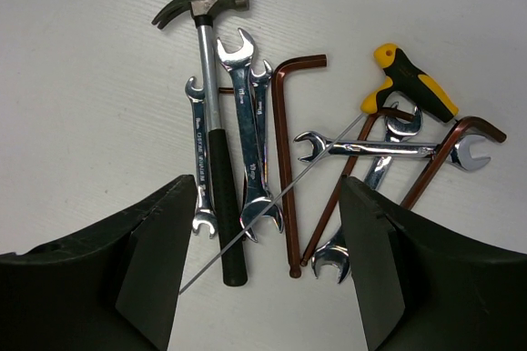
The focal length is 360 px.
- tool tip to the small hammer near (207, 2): 0.193 metres.
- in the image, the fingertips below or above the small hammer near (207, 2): Below.
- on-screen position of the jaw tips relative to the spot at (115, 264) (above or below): Above.
